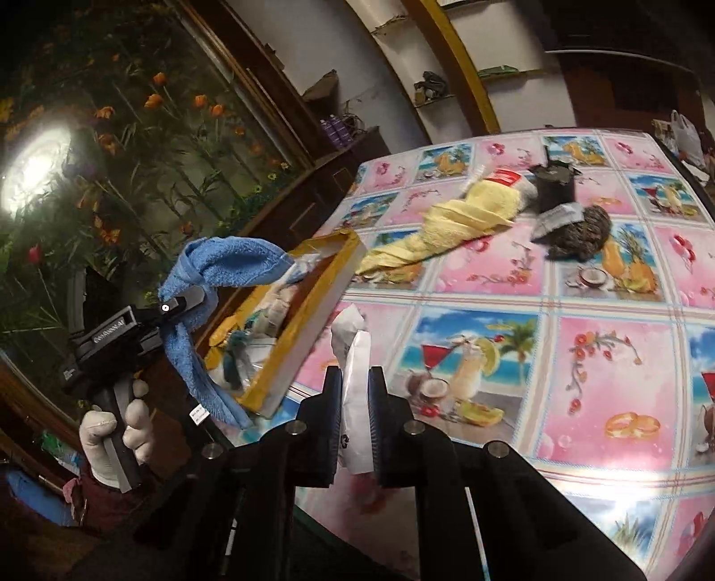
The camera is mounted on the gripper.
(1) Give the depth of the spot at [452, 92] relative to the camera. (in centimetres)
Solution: That's 108.5 centimetres.
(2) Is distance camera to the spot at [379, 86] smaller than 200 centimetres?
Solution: yes
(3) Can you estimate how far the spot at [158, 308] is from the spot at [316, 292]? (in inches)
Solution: Roughly 7.4 inches.
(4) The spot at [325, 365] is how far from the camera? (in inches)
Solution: It's 12.0 inches away.
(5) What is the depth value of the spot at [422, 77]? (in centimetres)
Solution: Looks like 111.2 centimetres.
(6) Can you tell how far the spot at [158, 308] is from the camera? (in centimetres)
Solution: Somewhere near 18.8 centimetres.
